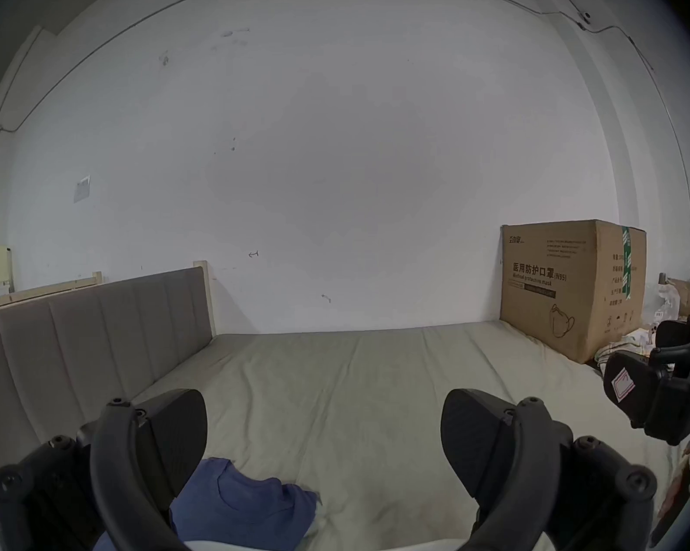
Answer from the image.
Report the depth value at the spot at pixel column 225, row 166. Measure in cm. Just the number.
104.1

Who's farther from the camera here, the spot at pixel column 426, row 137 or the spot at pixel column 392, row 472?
spot at pixel column 426, row 137

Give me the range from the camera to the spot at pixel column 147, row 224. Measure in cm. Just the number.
105.0

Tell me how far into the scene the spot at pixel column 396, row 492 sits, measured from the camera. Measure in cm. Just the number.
29.5

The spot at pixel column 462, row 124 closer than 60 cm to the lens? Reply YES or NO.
NO

